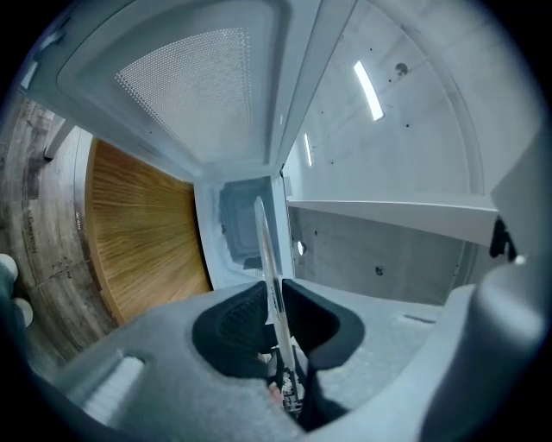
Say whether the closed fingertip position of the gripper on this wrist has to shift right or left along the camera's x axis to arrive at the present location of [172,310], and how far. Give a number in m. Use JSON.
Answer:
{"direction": "left", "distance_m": 0.066}

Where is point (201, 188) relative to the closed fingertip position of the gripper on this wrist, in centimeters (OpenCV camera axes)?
(-20.8, -13.6, 20.9)

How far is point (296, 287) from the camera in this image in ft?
0.286

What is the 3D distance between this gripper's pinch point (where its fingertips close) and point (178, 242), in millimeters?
260

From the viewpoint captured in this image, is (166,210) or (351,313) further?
(166,210)

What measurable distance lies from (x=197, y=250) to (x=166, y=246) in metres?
0.119

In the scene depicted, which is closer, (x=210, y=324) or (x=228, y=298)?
(x=210, y=324)

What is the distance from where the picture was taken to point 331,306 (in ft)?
0.200

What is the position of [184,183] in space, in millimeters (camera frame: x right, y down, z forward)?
(-234, -91, 287)

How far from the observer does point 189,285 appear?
9.97 inches

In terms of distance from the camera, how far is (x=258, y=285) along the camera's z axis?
0.097m

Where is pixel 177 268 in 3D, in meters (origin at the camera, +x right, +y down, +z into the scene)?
(-0.207, 0.103, 0.226)

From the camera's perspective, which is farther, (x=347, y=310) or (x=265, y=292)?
(x=265, y=292)

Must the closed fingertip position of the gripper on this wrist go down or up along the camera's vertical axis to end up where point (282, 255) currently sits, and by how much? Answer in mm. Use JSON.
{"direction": "down", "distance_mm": 44}

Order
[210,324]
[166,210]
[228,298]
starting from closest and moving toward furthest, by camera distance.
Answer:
[210,324] → [228,298] → [166,210]

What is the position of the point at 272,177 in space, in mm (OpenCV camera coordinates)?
(-7, -106, 322)

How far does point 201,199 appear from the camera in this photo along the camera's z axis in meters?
0.320

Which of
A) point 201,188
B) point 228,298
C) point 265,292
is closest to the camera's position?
point 228,298

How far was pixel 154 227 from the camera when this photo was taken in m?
0.182

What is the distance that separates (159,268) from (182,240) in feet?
0.311

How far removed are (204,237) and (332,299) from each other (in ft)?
1.123

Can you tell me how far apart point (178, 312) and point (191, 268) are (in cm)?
28.2

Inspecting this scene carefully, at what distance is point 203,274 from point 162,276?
0.164 meters

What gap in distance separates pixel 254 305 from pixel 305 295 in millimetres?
39

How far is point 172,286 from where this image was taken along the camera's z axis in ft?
0.647

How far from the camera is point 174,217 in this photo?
244 millimetres

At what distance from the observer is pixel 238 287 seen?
8.9cm
